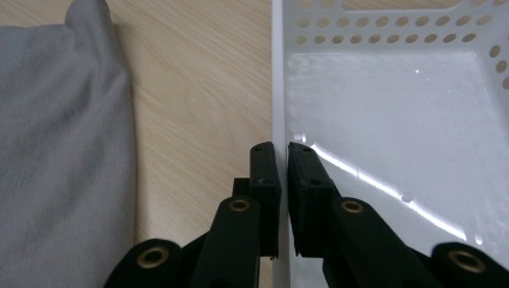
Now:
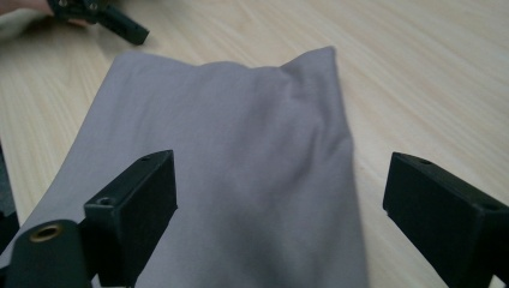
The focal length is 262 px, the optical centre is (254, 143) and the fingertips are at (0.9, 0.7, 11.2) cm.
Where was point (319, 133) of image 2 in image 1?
[96, 76]
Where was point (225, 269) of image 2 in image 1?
out of view
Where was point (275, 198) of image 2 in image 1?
[40, 138]
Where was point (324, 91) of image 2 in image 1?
[92, 36]
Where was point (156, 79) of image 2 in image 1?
out of view
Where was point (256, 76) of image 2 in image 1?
[32, 35]
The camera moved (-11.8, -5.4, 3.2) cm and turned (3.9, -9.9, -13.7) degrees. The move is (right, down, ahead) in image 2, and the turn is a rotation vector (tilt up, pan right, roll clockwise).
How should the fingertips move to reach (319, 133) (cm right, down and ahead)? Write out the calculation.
Match in image 1: (96, 76)
Lens distortion: small
Corrected for the turn = (96, 76) rotated by (-3.9, 9.9, 13.7) degrees = (170, 72)
Disparity in x = 170 - 319 = -149 px
Pixels from centre = 170 - 254 = -84 px
Depth = (focal length × move right - pixels from centre × move ahead) / disparity = (262 × (-11.8) - (-84) × 3.2) / (-149) = (-3091.6 - (-268.8)) / (-149) = -2822.8 / (-149) = 18.9 cm
Right of the camera = (x - centre x) × depth / focal length = (319 - 254) × 18.9 / 262 = 4.7 cm
Down from the camera = (y - centre y) × depth / focal length = (133 - 143) × 18.9 / 262 = -0.7 cm
From the fingertips = (right, down, depth) - fingertips = (4.7, -0.7, 18.9) - (0.9, 0.7, 11.2) = (3.8, -1.4, 7.7) cm
Is that point where the fingertips would close? no
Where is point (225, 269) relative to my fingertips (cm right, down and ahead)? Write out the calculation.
Match in image 1: out of view, so can't triangulate
Estimated depth ≈ 14.1 cm
Right of the camera = (x - centre x) × depth / focal length = (225 - 254) × 14.1 / 262 = -1.6 cm
Down from the camera = (y - centre y) × depth / focal length = (269 - 143) × 14.1 / 262 = 6.8 cm
From the fingertips = (right, down, depth) - fingertips = (-1.6, 6.8, 14.1) - (0.9, 0.7, 11.2) = (-2.5, 6.1, 2.9) cm
Is that point where the fingertips would close? no
